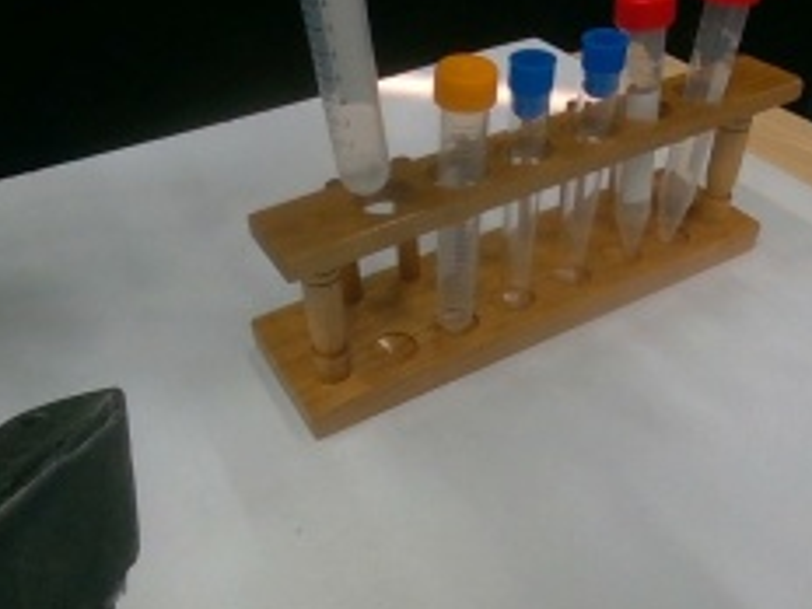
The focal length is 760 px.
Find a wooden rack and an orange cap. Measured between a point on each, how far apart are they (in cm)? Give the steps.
Wooden rack: at (351, 372), depth ≈ 30.5 cm
Orange cap: at (463, 71), depth ≈ 24.2 cm
Gap across the image ≈ 10.4 cm
Depth gap = 30.5 - 24.2 = 6.3 cm
Distance = sqrt(gap across the image^2 + depth gap^2) = sqrt(10.4^2 + 6.3^2) = 12.2 cm
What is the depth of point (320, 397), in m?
0.298
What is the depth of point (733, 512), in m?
0.267
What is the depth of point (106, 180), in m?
0.459
